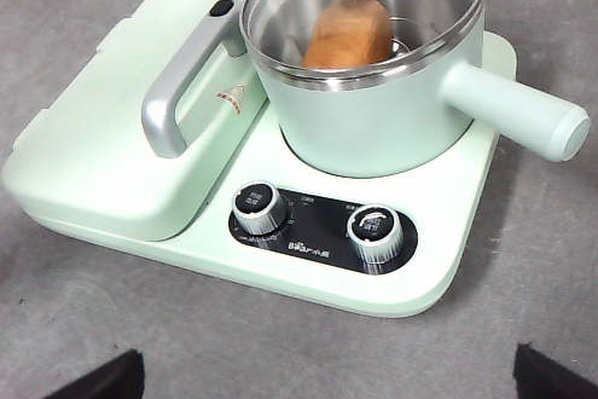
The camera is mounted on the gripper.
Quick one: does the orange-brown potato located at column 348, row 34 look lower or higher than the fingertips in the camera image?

Higher.

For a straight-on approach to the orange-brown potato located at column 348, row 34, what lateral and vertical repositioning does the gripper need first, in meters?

Right 0.012 meters / up 0.066 meters.

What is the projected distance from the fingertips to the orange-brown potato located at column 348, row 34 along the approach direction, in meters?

0.260 meters.

